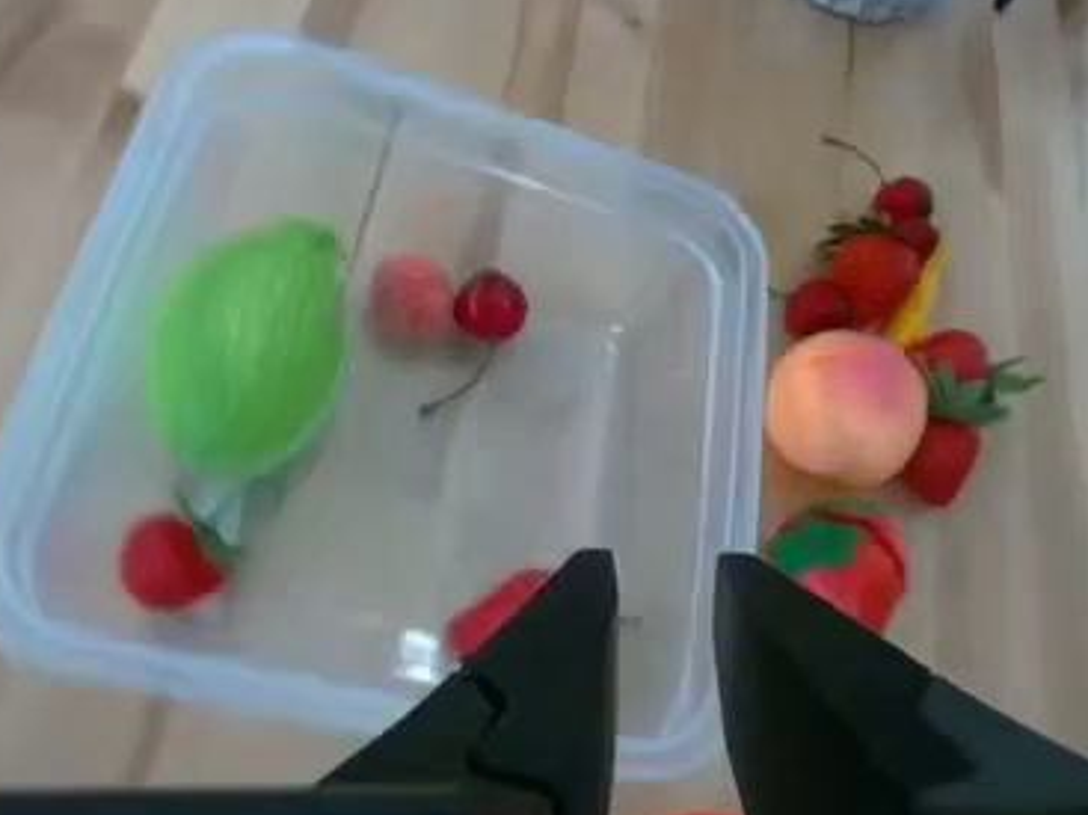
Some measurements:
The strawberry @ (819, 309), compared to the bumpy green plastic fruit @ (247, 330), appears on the right side in the image.
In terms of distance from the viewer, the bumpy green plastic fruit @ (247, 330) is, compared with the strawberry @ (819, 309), closer.
